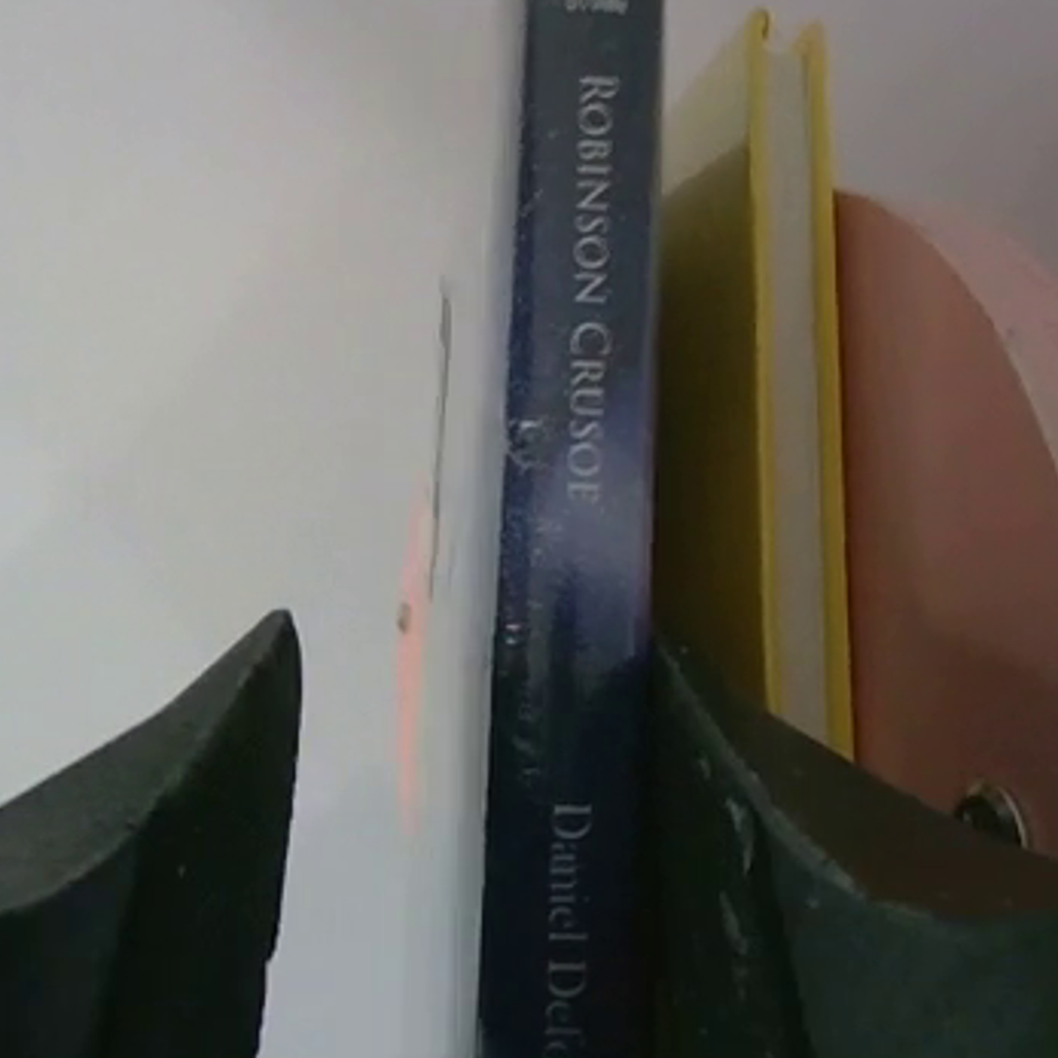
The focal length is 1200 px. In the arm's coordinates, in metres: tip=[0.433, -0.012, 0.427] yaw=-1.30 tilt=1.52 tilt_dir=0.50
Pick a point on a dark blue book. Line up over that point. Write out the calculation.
Dark blue book: at (580, 522)
Spot straight below the gripper: (788, 659)
Offset right in the image ≈ 0.032 m (as if seen from straight overhead; perspective puts the point's pixel left of the landing spot)
Offset up in the image ≈ 0.003 m
Image right, in the arm's axes = (cos(yaw), sin(yaw)) = (cos(-1.30), sin(-1.30)) = (0.267, -0.964)
Image up, in the arm's axes = (-sin(yaw), cos(yaw)) = (0.964, 0.267)
Move = offset right * image right + offset up * image up = 0.032 * (0.267, -0.964) + 0.003 * (0.964, 0.267) = (0.011, -0.030) m
Target = tip + move = (0.433, -0.012) + (0.011, -0.030) = (0.444, -0.042) m
Distance to move = sqrt(0.011^2 + (-0.030)^2) = 0.032 m
Lined up to begin with (within 0.02 m)? 0.032 >= 0.02, so no
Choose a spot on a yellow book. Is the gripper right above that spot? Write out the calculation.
Yellow book: at (748, 577)
Spot straight below the gripper: (788, 659)
Offset right in the image ≈ 0.004 m
Offset up in the image ≈ 0.010 m
Image right, in the arm's axes = (cos(yaw), sin(yaw)) = (cos(-1.30), sin(-1.30)) = (0.267, -0.964)
Image up, in the arm's axes = (-sin(yaw), cos(yaw)) = (0.964, 0.267)
Move = offset right * image right + offset up * image up = 0.004 * (0.267, -0.964) + 0.010 * (0.964, 0.267) = (0.011, -0.001) m
Target = tip + move = (0.433, -0.012) + (0.011, -0.001) = (0.444, -0.013) m
Distance to move = sqrt(0.011^2 + (-0.001)^2) = 0.011 m
Lined up (within 0.02 m)? 0.011 < 0.02, so yes
